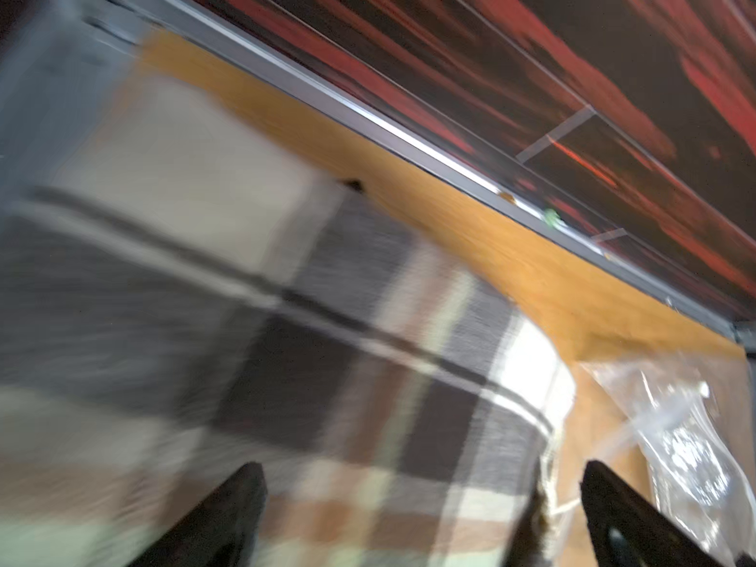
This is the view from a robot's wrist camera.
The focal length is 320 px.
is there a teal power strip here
nope

